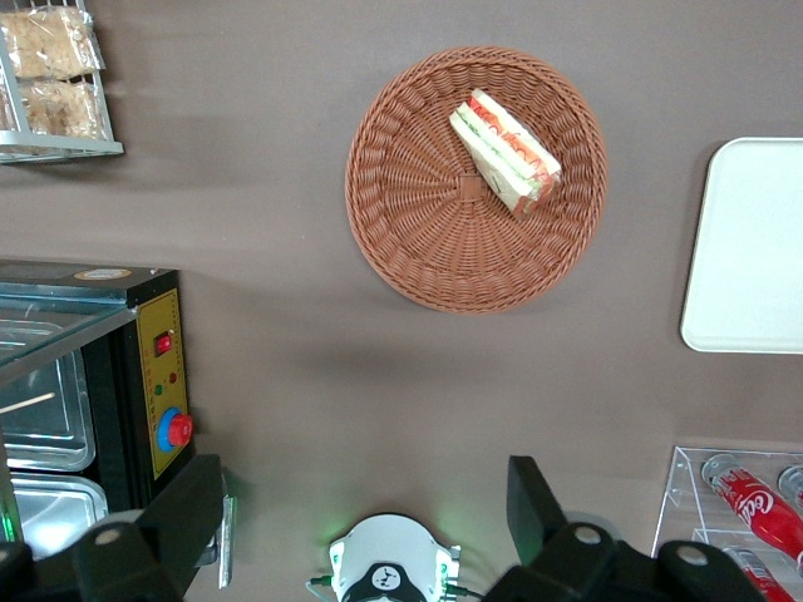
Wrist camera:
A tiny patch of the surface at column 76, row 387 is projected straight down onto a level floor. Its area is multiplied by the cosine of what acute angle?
27°.
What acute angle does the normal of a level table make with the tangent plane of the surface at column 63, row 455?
61°.
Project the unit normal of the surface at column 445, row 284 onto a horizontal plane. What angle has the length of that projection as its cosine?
40°.
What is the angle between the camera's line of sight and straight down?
16°.
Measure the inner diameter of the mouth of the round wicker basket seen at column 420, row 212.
27.5 cm.
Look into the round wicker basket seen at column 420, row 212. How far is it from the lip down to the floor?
4.3 cm.
